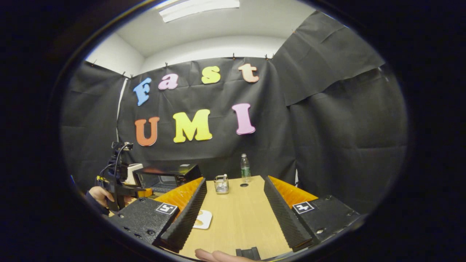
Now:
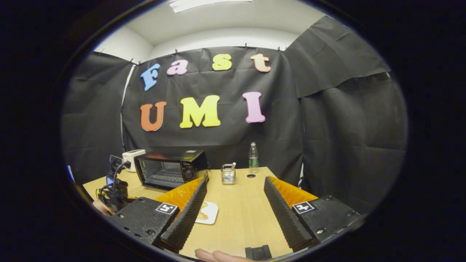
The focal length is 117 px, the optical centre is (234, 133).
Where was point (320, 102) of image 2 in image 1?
[308, 108]
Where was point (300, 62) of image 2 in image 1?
[287, 69]
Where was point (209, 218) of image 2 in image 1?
[204, 224]
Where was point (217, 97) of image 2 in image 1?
[208, 111]
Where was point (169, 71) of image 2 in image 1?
[160, 86]
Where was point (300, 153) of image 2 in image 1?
[293, 159]
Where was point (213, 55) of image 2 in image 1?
[202, 68]
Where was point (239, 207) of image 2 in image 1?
[231, 215]
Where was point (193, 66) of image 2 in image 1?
[183, 80]
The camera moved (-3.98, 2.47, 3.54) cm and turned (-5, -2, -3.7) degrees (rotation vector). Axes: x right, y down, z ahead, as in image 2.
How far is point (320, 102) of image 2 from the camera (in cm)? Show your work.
In image 1: (308, 108)
Lens distortion: too large to triangulate
Depth by eye ≈ 68.3 cm
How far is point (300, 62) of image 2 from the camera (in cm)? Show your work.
In image 1: (287, 69)
Lens distortion: too large to triangulate
Depth by eye ≈ 78.0 cm
